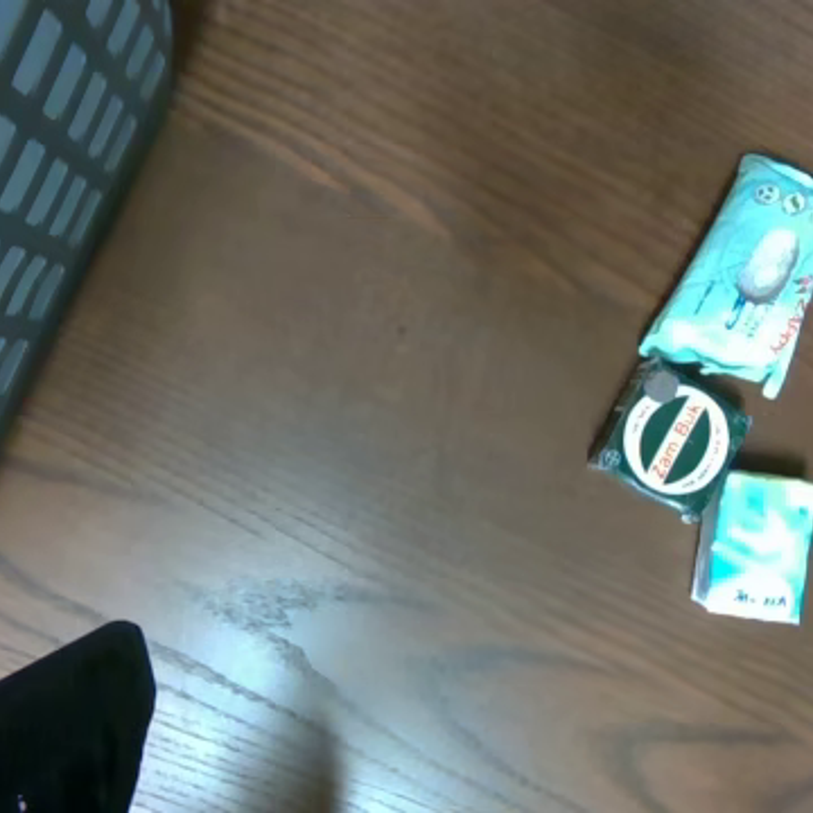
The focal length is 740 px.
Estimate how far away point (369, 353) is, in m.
0.39
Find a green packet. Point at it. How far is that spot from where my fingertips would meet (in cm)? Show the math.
Where the fingertips would meet: pixel (491, 668), depth ~ 9.5 cm
Green packet: pixel (669, 439), depth ~ 37.7 cm
Ahead = object depth - fingertip depth = 37.7 - 9.5 = 28.2 cm
Right of the fingertips ~ 8.9 cm
Down from the fingertips ~ -1.8 cm
Total distance = sqrt(ahead**2 + right**2 + down**2) = sqrt(28.2**2 + 8.9**2 + (-1.8)**2) = 29.6 cm
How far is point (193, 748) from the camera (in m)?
0.37
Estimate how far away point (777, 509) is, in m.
0.38
